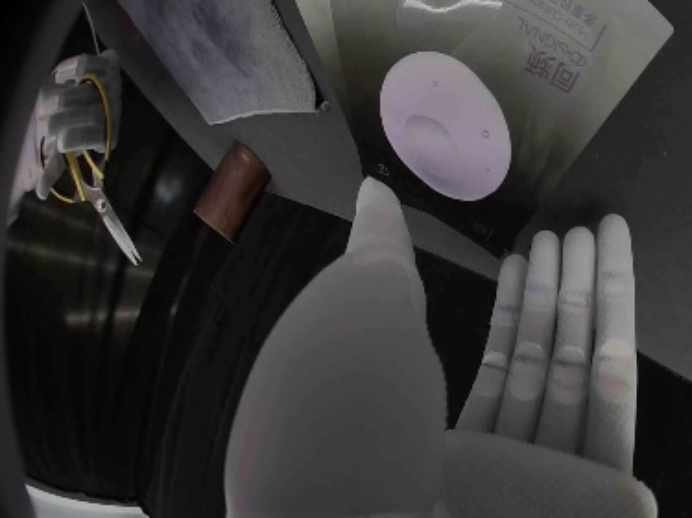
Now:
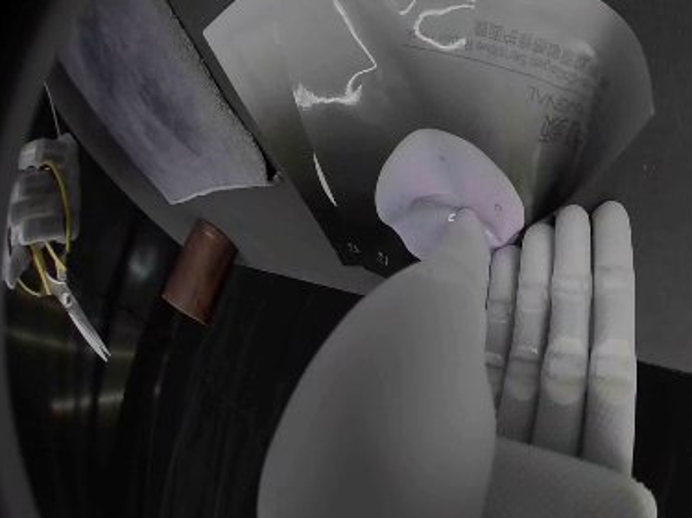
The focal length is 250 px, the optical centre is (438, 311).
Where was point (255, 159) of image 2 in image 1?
[305, 85]
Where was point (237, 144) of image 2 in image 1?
[289, 70]
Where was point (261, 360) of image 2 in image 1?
[280, 289]
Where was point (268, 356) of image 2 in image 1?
[287, 287]
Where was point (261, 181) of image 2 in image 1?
[308, 108]
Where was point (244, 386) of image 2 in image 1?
[261, 312]
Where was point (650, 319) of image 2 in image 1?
[659, 311]
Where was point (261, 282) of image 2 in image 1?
[287, 215]
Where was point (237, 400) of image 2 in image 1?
[252, 325]
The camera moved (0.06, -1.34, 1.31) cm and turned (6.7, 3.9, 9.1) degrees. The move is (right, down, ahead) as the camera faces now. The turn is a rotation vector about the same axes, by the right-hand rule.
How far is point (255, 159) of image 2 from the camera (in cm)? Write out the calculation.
Match in image 1: (305, 85)
Lens distortion: too large to triangulate
Estimated depth ≈ 12.7 cm
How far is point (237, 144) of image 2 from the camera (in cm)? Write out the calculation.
Match in image 1: (289, 70)
Lens distortion: too large to triangulate
Estimated depth ≈ 12.1 cm
